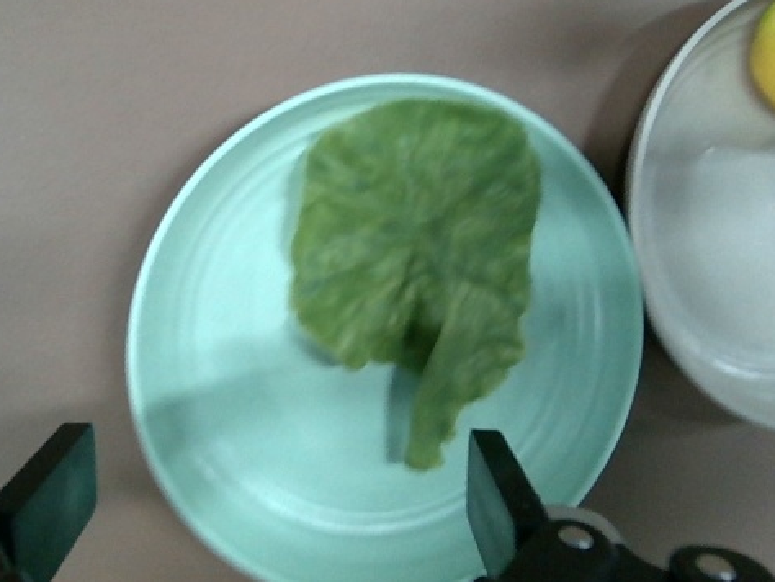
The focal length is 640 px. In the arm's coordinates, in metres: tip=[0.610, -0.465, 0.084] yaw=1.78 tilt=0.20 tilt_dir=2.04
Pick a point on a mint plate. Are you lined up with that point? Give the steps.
Mint plate: at (221, 362)
Where the gripper would land: (255, 376)
Error right in the picture: about -0.012 m
Error up in the picture: about 0.007 m
Picture right, in the arm's axes = (cos(yaw), sin(yaw)) = (cos(1.78), sin(1.78)) = (-0.208, 0.978)
Picture up, in the arm's axes = (-sin(yaw), cos(yaw)) = (-0.978, -0.208)
Move = error right * picture right + error up * picture up = -0.012 * (-0.208, 0.978) + 0.007 * (-0.978, -0.208) = (-0.004, -0.013) m
Target = tip + move = (0.610, -0.465) + (-0.004, -0.013) = (0.606, -0.478) m
Distance to move = sqrt((-0.004)^2 + (-0.013)^2) = 0.014 m
Lined up (within 0.02 m)? 0.014 < 0.02, so yes
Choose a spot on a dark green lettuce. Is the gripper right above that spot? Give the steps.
Dark green lettuce: at (416, 246)
Where the gripper would land: (255, 376)
Error right in the picture: about 0.064 m
Error up in the picture: about 0.048 m
Picture right, in the arm's axes = (cos(yaw), sin(yaw)) = (cos(1.78), sin(1.78)) = (-0.208, 0.978)
Picture up, in the arm's axes = (-sin(yaw), cos(yaw)) = (-0.978, -0.208)
Move = error right * picture right + error up * picture up = 0.064 * (-0.208, 0.978) + 0.048 * (-0.978, -0.208) = (-0.060, 0.053) m
Target = tip + move = (0.610, -0.465) + (-0.060, 0.053) = (0.550, -0.412) m
Distance to move = sqrt((-0.060)^2 + 0.053^2) = 0.080 m
Lined up (within 0.02 m)? 0.080 >= 0.02, so no
